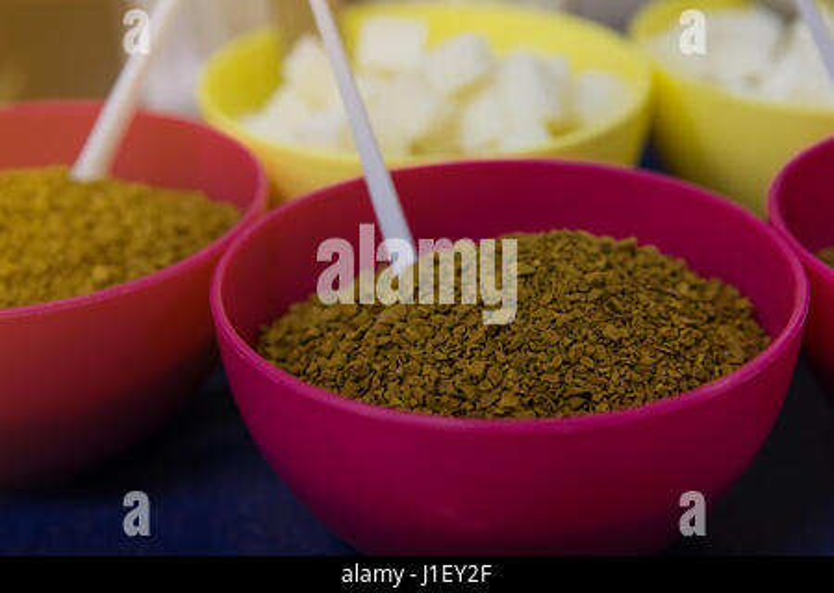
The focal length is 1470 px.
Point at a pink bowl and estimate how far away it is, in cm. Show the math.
Location: (512, 456)
Edges: (234, 390), (796, 356)
Size in the image = sqrt((796 - 234)**2 + (390 - 356)**2) = 563 px
Physical size ~ 13.0 cm
Distance = focal length * physical size / size in the image = 1470 * 13.0 / 563 = 33.9 cm
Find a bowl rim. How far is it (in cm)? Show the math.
Location: (518, 427)
Edges: (217, 327), (807, 310)
Size in the image = sqrt((807 - 217)**2 + (327 - 310)**2) = 590 px
Physical size ~ 13.5 cm
Distance = focal length * physical size / size in the image = 1470 * 13.5 / 590 = 33.6 cm
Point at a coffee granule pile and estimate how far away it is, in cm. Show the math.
Location: (543, 351)
Edges: (265, 358), (751, 317)
Size in the image = sqrt((751 - 265)**2 + (358 - 317)**2) = 488 px
Physical size ~ 12.3 cm
Distance = focal length * physical size / size in the image = 1470 * 12.3 / 488 = 37.1 cm
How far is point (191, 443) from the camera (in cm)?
43.8
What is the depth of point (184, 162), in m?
0.495
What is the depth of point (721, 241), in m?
0.414
